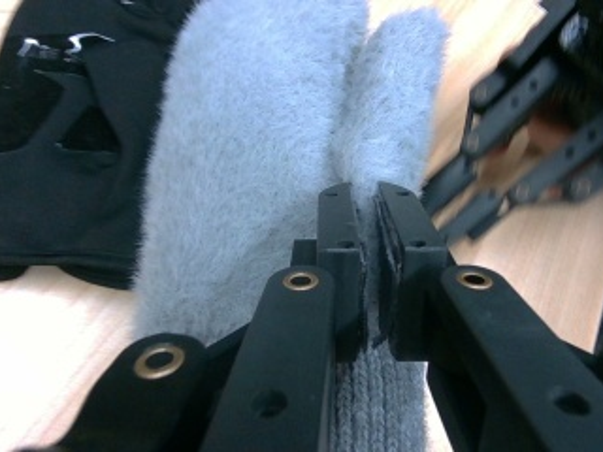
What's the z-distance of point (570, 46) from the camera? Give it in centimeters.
15 centimeters.
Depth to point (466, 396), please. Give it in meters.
0.06 meters.
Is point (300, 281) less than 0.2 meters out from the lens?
Yes.
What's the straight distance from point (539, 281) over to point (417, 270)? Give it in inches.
7 inches.
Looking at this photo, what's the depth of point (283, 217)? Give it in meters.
0.13 meters.
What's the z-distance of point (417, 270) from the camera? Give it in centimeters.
8 centimeters.
